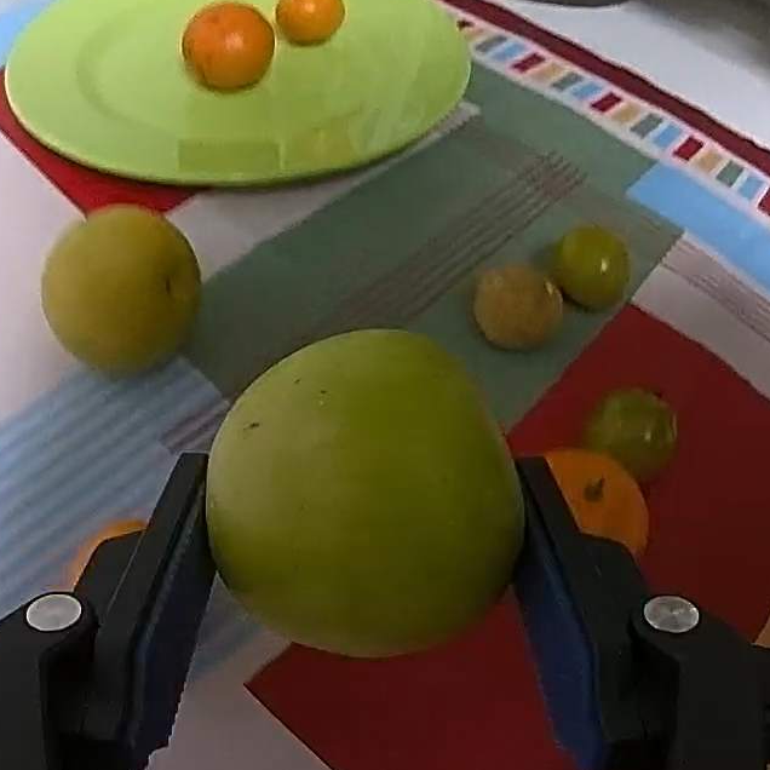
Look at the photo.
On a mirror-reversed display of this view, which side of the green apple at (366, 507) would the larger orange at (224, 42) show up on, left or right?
right

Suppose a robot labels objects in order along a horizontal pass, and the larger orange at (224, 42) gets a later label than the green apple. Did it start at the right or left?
right

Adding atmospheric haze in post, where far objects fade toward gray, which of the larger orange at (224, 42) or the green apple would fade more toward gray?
the larger orange

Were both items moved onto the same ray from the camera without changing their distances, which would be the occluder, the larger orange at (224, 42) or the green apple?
the green apple

